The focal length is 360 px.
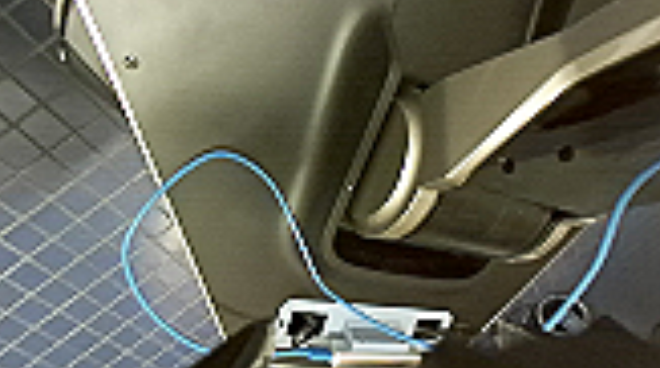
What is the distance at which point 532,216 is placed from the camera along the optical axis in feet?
0.954

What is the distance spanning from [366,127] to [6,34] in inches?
19.65

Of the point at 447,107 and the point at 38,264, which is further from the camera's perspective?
the point at 38,264

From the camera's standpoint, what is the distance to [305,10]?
0.282 metres

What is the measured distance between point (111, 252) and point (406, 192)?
562 millimetres

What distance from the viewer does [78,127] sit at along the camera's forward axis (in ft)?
1.711

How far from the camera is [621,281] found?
121.6cm

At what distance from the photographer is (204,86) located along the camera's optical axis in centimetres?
27.0

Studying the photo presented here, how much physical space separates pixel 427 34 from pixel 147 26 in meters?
0.249

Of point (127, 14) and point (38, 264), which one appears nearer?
point (127, 14)

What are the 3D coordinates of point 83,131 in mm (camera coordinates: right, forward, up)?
(-362, 525, 77)

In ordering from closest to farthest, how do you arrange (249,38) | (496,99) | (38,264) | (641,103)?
(641,103)
(496,99)
(249,38)
(38,264)

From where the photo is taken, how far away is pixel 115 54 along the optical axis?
0.244m

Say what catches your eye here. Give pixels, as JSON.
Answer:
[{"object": "blue cable", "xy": [184, 167]}]

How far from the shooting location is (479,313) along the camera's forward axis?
45.6 cm

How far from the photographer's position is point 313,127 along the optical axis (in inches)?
11.91

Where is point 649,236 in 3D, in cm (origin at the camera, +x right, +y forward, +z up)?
(102.0, 116.4, -16.8)

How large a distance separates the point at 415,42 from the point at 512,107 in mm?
174
